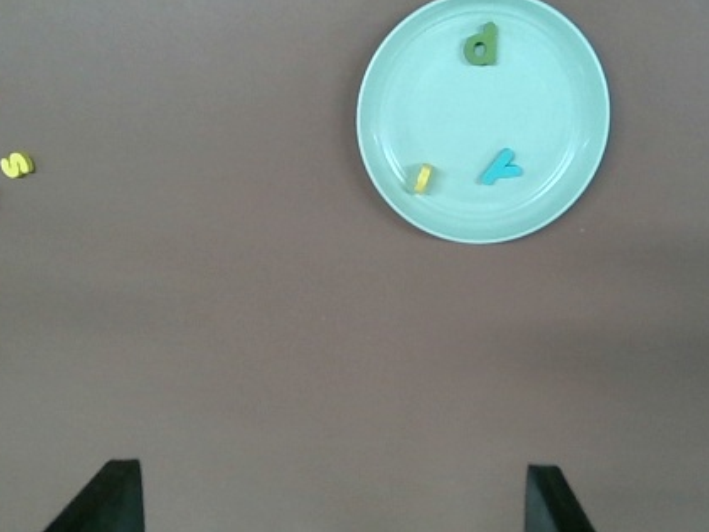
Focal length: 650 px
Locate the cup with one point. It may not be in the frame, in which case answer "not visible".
not visible

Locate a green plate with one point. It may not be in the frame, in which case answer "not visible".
(531, 88)

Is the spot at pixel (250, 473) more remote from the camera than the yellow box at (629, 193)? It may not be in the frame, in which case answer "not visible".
not visible

